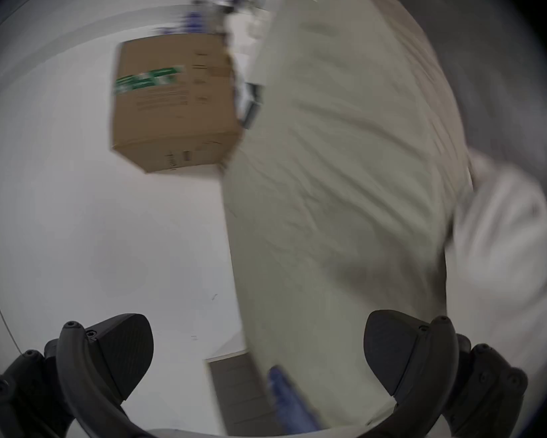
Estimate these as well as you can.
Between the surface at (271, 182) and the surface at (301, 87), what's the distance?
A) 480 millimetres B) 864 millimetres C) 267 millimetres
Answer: C
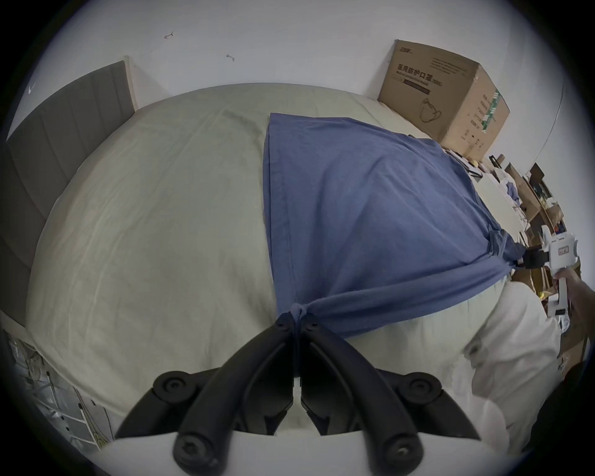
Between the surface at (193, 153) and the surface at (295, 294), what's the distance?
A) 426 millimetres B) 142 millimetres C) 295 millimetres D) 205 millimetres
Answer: C
